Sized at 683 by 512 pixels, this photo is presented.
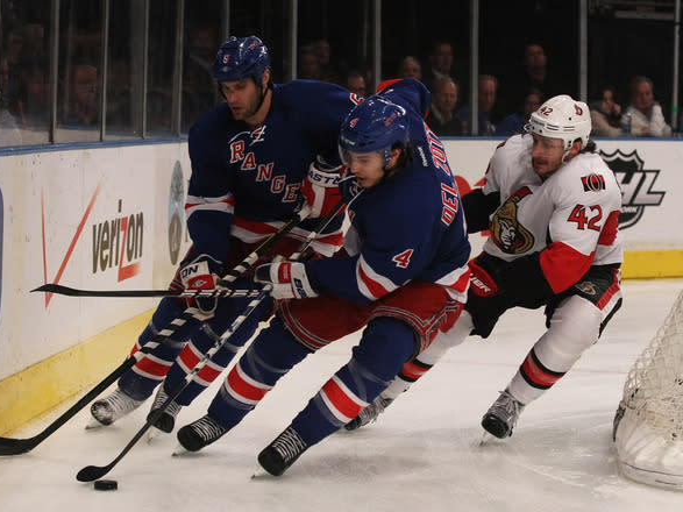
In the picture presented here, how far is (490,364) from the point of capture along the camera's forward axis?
325 inches

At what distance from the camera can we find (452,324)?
5.59 m

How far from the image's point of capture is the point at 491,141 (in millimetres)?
12457

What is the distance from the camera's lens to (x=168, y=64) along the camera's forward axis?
1024 centimetres

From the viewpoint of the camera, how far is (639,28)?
13610 mm

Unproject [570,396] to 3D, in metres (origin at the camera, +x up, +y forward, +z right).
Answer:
(-0.46, 7.21, 0.75)

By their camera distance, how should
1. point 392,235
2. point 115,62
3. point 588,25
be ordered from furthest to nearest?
point 588,25 → point 115,62 → point 392,235

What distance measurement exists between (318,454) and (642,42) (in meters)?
8.35

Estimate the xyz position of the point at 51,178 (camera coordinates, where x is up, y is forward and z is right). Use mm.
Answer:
(229, 6516, -859)

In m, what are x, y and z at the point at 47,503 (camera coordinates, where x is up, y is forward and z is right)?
(-0.54, 4.83, -0.65)

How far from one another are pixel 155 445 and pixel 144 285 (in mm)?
2851

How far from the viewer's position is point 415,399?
707cm

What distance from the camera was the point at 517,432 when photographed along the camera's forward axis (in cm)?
628

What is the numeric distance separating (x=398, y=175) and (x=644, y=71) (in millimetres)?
8849

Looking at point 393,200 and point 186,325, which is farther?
point 186,325

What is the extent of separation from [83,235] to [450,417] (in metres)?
1.35

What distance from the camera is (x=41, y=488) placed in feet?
16.5

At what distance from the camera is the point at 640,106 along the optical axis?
1345 centimetres

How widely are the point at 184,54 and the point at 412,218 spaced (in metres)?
5.85

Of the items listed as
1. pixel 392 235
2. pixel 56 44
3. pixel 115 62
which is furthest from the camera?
pixel 115 62

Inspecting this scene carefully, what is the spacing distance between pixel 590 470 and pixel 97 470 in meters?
1.30

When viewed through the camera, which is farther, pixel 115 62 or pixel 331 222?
pixel 115 62

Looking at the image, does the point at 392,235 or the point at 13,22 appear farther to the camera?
the point at 13,22
